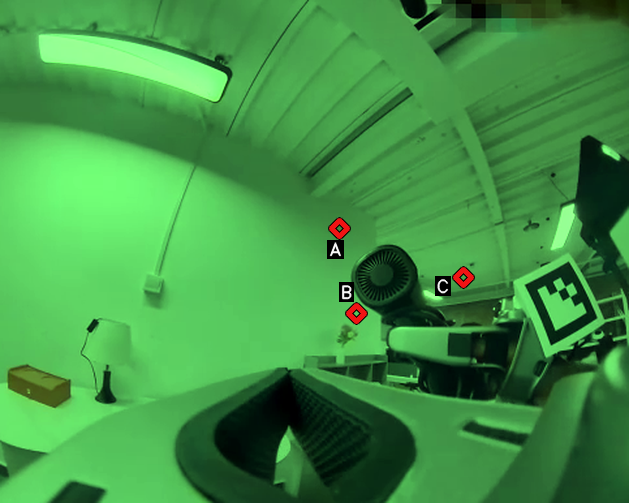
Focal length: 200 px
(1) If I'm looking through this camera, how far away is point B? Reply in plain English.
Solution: About 1.76 m.
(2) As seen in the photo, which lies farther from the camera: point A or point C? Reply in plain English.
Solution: Point C lies farther out.
